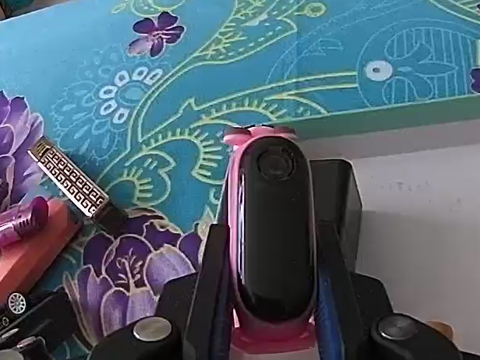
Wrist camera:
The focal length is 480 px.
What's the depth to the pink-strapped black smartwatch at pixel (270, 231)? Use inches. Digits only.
4.1
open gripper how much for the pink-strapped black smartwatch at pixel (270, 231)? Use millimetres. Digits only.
19
